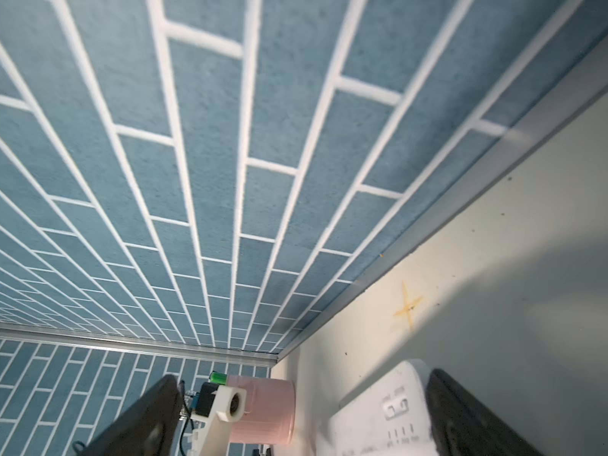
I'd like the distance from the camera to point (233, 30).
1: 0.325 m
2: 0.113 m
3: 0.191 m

2

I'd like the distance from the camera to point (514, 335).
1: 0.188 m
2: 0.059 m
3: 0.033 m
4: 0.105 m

4

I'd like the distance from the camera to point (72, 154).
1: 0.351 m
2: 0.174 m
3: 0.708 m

2

